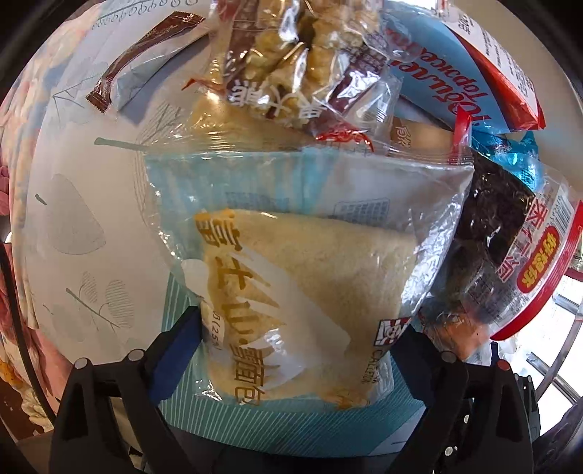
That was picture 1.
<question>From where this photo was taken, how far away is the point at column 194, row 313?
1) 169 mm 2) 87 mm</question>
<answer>2)</answer>
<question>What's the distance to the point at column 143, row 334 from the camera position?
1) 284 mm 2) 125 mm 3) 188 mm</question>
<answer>3)</answer>
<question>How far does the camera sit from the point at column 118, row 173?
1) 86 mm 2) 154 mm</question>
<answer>2)</answer>
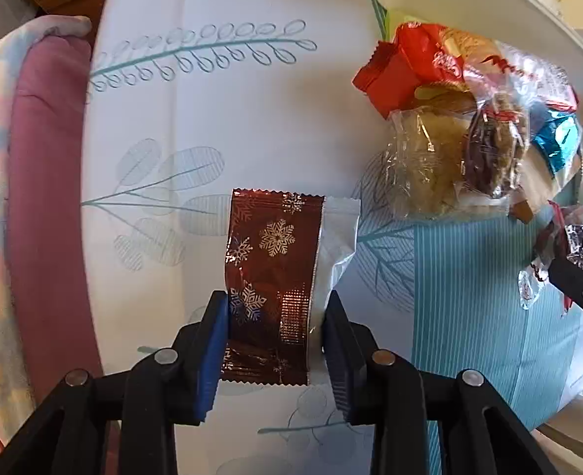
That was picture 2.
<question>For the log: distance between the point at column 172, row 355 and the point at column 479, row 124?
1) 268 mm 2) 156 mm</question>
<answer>2)</answer>
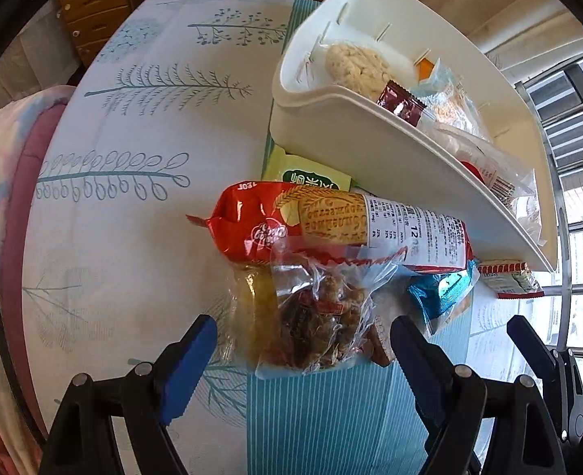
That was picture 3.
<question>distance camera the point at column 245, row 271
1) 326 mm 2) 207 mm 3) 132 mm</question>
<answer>3)</answer>
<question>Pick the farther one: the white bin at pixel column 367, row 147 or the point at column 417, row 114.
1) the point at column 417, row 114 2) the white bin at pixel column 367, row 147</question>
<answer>1)</answer>
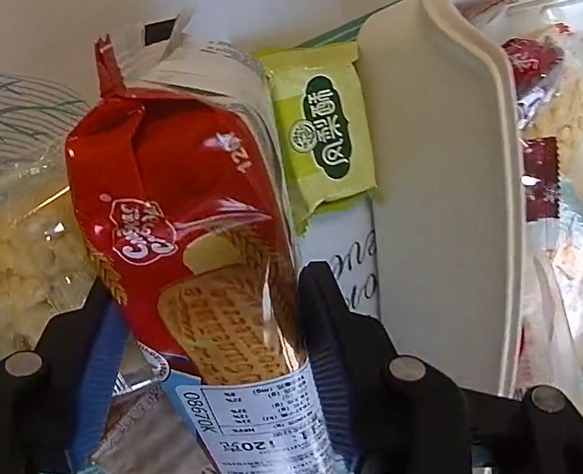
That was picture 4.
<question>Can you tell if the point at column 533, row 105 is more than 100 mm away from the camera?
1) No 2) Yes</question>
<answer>2)</answer>
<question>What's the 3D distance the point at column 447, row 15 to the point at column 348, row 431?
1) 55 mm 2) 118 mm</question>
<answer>2)</answer>
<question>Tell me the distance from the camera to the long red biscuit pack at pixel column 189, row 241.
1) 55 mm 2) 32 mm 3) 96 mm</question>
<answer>3)</answer>
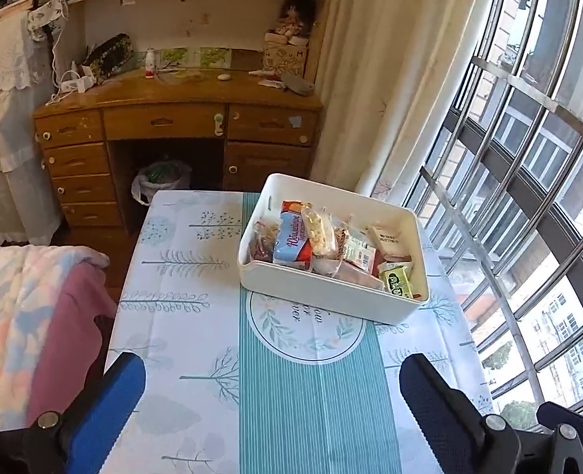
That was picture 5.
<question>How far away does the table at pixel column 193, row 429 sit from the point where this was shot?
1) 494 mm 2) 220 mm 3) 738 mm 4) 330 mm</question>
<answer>4)</answer>
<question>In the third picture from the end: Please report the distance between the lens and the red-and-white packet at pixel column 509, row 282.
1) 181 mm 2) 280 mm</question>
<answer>1)</answer>
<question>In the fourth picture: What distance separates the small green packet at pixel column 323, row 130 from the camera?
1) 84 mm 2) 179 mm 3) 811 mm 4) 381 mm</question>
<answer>2)</answer>
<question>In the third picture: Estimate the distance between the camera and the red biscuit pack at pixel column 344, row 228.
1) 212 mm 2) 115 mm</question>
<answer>2)</answer>
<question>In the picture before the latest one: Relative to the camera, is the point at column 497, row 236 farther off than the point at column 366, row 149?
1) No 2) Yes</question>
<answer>1)</answer>
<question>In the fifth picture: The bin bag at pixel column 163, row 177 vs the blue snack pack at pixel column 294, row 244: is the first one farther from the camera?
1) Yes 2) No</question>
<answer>1)</answer>
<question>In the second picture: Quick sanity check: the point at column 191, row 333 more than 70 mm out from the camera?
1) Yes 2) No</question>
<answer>1)</answer>
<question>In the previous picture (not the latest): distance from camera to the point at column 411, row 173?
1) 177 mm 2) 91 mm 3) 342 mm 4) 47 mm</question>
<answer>1)</answer>
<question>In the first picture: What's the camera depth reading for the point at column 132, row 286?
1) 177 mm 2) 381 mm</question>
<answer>1)</answer>
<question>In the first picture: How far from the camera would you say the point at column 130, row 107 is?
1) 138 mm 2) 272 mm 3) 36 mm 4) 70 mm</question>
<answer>1)</answer>
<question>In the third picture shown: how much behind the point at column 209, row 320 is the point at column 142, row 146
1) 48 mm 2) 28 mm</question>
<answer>1)</answer>
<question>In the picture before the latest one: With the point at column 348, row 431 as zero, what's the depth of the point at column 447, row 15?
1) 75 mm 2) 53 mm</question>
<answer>2)</answer>
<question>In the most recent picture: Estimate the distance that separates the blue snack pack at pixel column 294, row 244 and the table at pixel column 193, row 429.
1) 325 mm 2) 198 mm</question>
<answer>1)</answer>
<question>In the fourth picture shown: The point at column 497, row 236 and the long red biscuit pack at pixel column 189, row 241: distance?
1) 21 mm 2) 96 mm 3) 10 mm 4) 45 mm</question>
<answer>2)</answer>
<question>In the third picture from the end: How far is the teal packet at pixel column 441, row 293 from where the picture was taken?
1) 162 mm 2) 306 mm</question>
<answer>1)</answer>
